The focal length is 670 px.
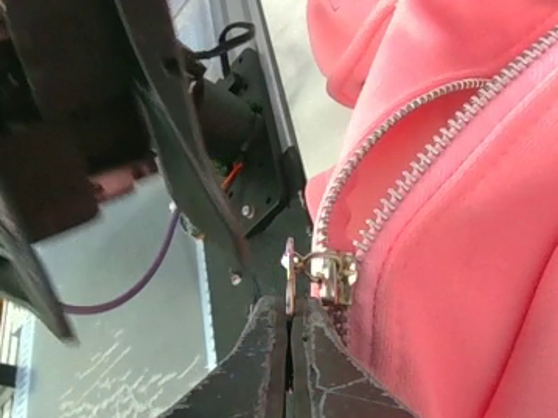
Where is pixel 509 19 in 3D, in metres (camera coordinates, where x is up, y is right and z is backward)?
(0.061, 0.074, -0.215)

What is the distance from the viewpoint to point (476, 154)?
0.537 feet

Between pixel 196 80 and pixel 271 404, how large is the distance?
17.83 inches

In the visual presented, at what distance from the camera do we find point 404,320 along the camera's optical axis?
152 millimetres

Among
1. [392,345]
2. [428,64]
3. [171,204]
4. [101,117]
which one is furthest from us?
[171,204]

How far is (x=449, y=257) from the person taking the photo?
160 millimetres

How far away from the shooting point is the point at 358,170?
0.176 m

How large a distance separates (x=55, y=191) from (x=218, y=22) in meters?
0.467

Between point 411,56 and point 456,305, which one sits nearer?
point 456,305

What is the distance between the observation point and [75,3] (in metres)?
0.264

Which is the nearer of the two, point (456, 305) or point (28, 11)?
point (456, 305)

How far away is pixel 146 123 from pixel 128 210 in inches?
18.11

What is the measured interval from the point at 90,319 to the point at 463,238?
0.603 m

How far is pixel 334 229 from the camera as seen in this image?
0.161m

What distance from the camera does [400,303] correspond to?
0.152 m

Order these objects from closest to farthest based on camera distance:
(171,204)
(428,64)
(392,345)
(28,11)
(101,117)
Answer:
(392,345), (428,64), (28,11), (101,117), (171,204)

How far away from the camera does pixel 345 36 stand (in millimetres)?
410

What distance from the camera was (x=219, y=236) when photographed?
9.93 inches

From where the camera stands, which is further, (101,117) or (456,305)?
(101,117)

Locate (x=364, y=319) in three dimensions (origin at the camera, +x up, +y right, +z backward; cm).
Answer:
(-2.4, 1.9, -14.8)

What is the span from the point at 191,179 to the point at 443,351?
12.9 centimetres

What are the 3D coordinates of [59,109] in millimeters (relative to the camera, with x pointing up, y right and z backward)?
(40, -88, -275)

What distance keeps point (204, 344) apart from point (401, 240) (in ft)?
1.258
